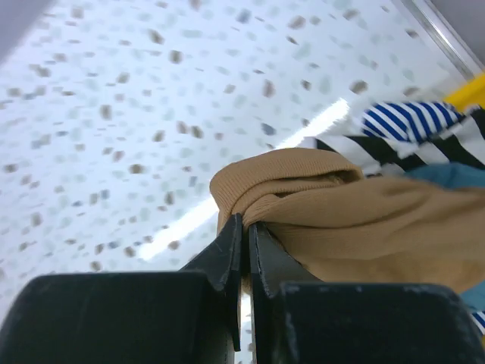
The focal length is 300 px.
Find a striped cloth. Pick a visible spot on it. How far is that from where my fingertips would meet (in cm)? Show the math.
Where the fingertips would meet: at (245, 222), depth ≈ 14.9 cm
Striped cloth: at (403, 121), depth ≈ 28.7 cm
Forward = object depth - fingertip depth = 28.7 - 14.9 = 13.8 cm
Right of the fingertips ≈ 15.2 cm
Down from the fingertips ≈ -8.1 cm
Distance = √(forward² + right² + down²) = √(13.8² + 15.2² + (-8.1)²) = 22.1 cm
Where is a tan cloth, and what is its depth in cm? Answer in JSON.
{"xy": [352, 227], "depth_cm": 16.8}
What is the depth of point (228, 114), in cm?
41.3
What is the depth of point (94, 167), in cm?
47.2
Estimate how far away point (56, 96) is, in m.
0.483
